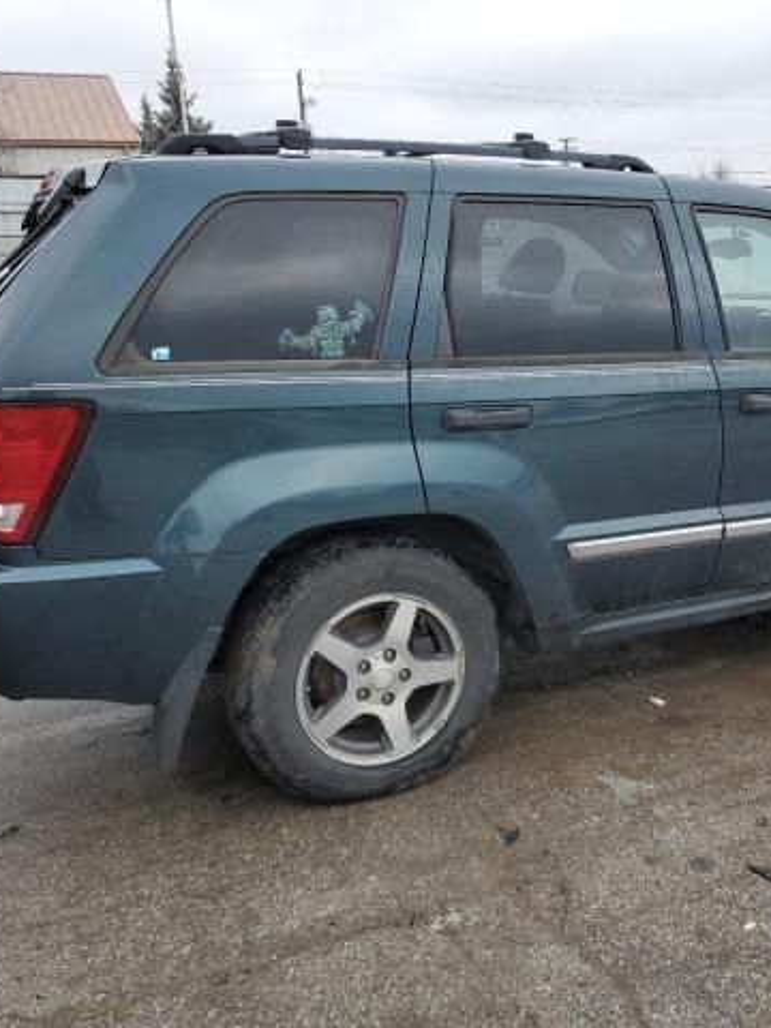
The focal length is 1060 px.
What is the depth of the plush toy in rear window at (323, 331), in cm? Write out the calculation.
Edge pixels: (277, 337), (372, 326)
Actual size ≈ 26.6 cm
Apparent size = √((372 - 277)² + (337 - 326)²) = 96 px
Distance = focal length · actual size / apparent size = 1060 · 26.6 / 96 = 293.7 cm
